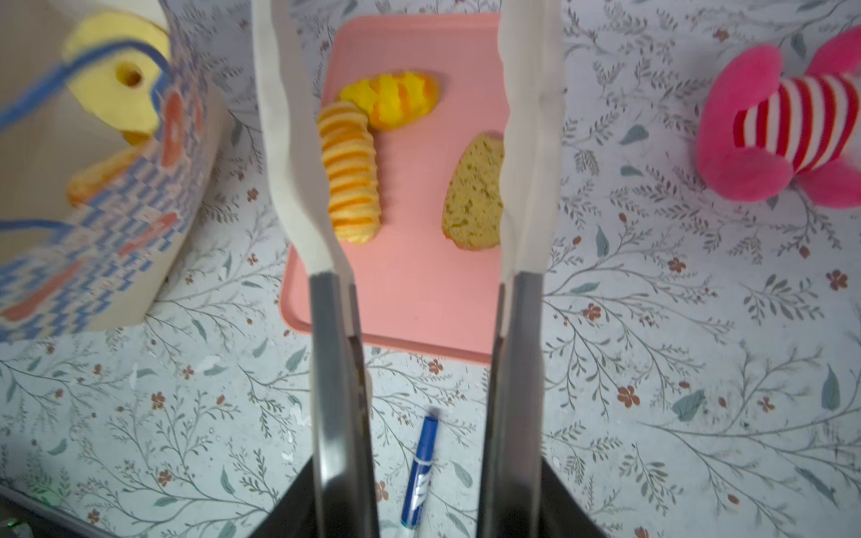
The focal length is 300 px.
Question: Identify which of the striped yellow pastry @ (396, 97) and the brownish bun @ (473, 195) is farther from the gripper's fingertips.
Answer: the striped yellow pastry

Question: To widen the gripper's gap from the ridged loaf @ (351, 171), is a move to the left or to the right needed?
Answer: right

